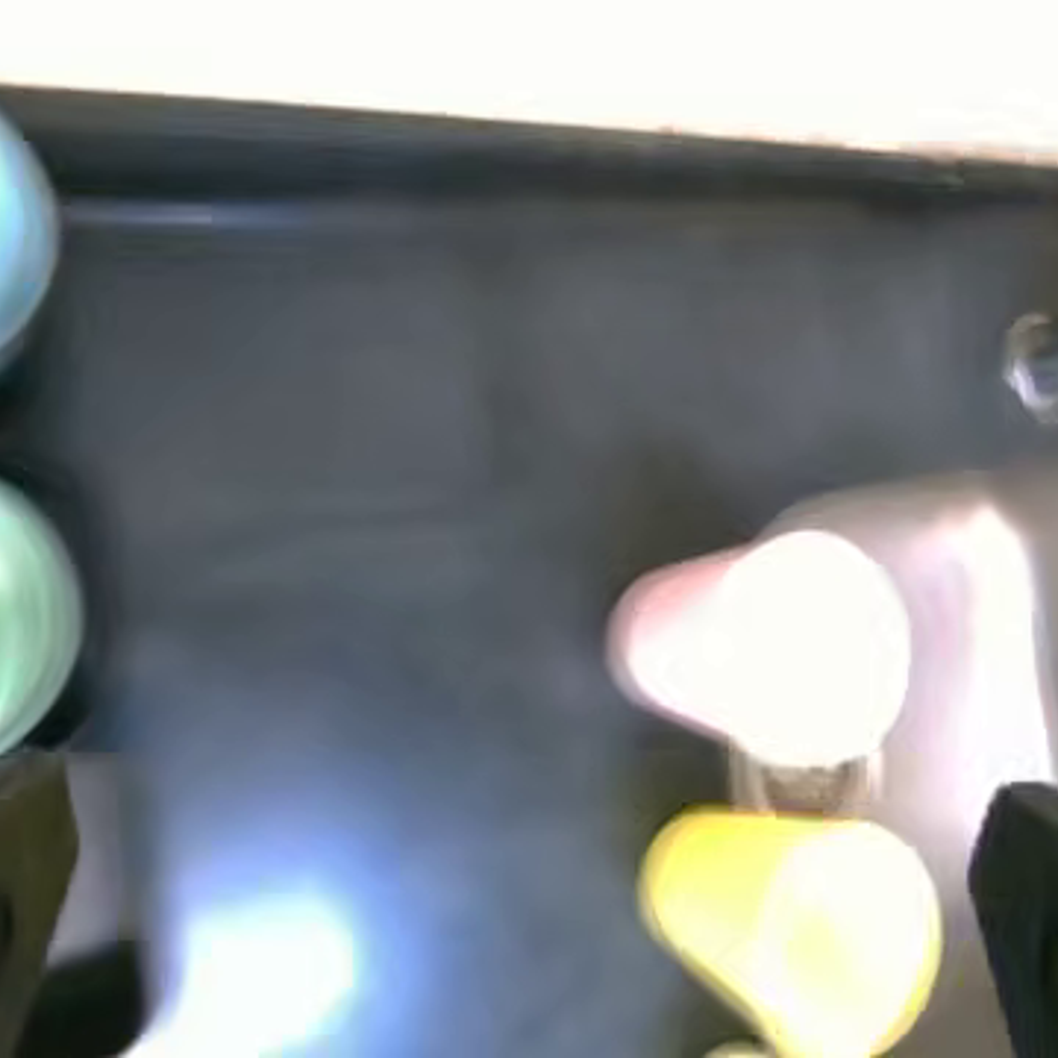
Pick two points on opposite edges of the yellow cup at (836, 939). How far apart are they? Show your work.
Actual size ≈ 10.2 cm
Edge pixels: (652, 924), (939, 948)
Size in the image = √((939 − 652)² + (948 − 924)²) = 288 px
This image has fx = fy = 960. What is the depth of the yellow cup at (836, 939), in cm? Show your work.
Distance = focal length × actual size / size in the image = 960 × 10.2 / 288 = 34.0 cm
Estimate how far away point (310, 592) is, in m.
0.329
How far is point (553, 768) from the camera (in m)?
0.367
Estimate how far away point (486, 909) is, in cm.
35.1
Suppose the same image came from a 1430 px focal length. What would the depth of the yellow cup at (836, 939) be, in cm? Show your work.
Distance = focal length × actual size / size in the image = 1430 × 10.2 / 288 = 50.6 cm
